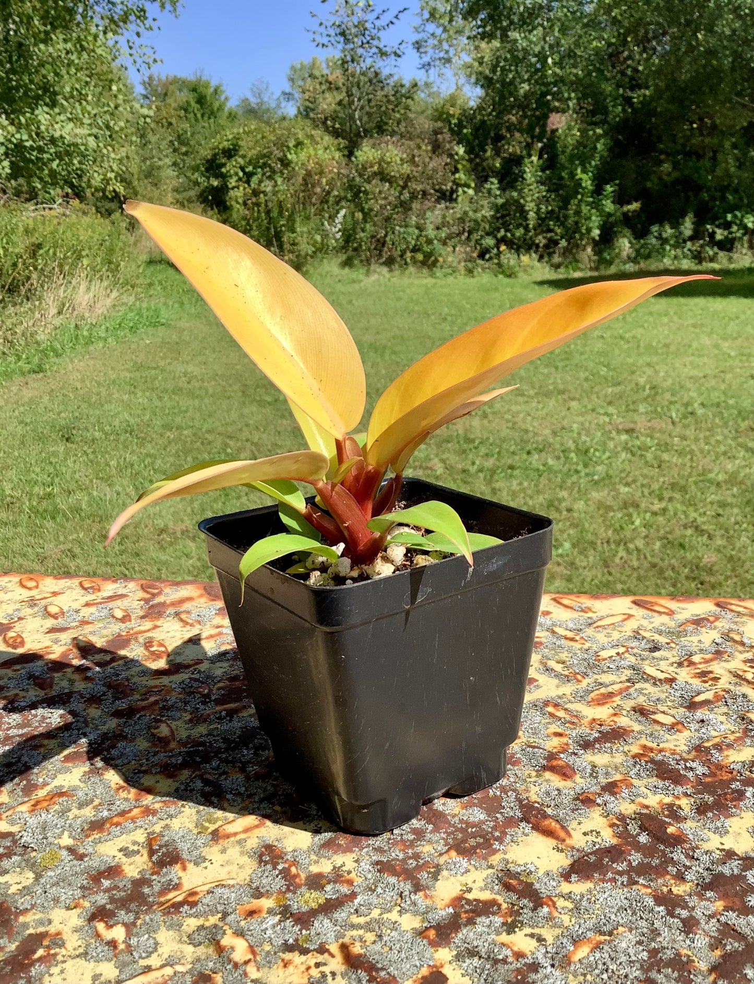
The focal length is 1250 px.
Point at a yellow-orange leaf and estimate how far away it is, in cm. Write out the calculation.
Pixel: (493, 357)
Edges: (369, 428), (700, 275)
Size in pixels = sqrt((700 - 369)^2 + (428 - 275)^2) = 365 px
Actual size: about 13.0 cm
Depth = focal length * actual size / size in pixels = 1250 * 13.0 / 365 = 44.5 cm
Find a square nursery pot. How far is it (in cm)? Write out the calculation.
Pixel: (391, 664)
Edges: (258, 711), (538, 608)
Size in pixels = sqrt((538 - 258)^2 + (711 - 608)^2) = 298 px
Actual size: about 11.5 cm
Depth = focal length * actual size / size in pixels = 1250 * 11.5 / 298 = 48.2 cm
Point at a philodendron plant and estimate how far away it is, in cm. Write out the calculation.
Pixel: (340, 395)
Edges: (152, 485), (679, 280)
Size in pixels = sqrt((679 - 152)^2 + (485 - 280)^2) = 565 px
Actual size: about 20.8 cm
Depth = focal length * actual size / size in pixels = 1250 * 20.8 / 565 = 46.0 cm
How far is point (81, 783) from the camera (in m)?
0.525
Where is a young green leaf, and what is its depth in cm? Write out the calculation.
Pixel: (229, 478)
Edges: (111, 526), (324, 457)
Size in pixels = sqrt((324 - 111)^2 + (526 - 457)^2) = 224 px
Actual size: about 7.5 cm
Depth = focal length * actual size / size in pixels = 1250 * 7.5 / 224 = 41.9 cm
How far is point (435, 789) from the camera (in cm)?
49.7
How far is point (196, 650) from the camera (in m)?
0.664
